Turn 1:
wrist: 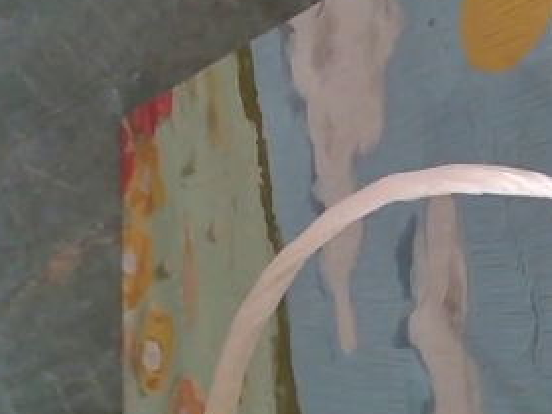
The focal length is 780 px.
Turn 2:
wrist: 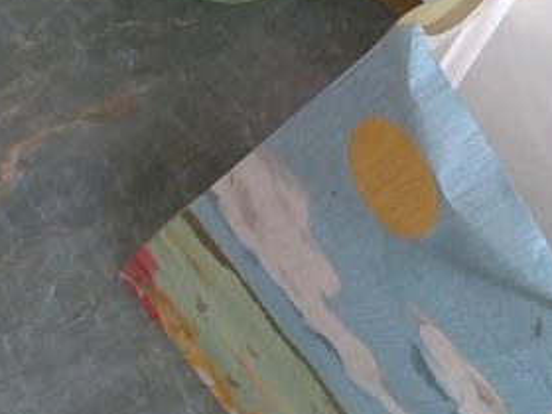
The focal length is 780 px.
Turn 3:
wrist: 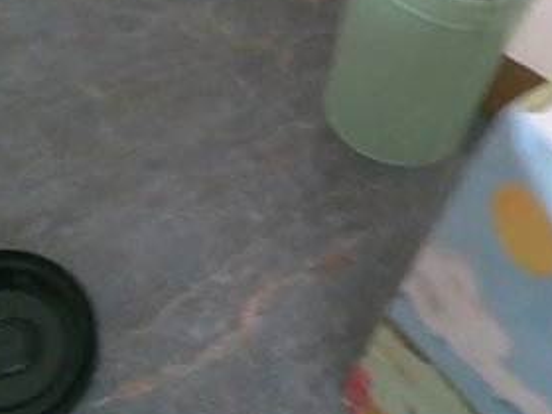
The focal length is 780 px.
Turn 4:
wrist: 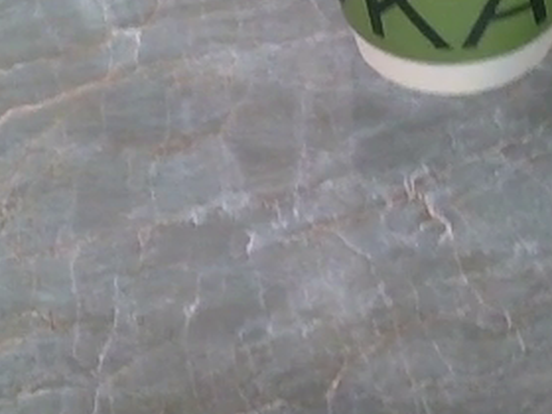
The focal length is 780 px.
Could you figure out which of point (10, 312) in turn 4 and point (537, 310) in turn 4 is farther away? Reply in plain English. Point (10, 312) in turn 4 is the farther one.
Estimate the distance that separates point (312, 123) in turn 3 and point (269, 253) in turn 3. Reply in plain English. The distance is about 107 mm.
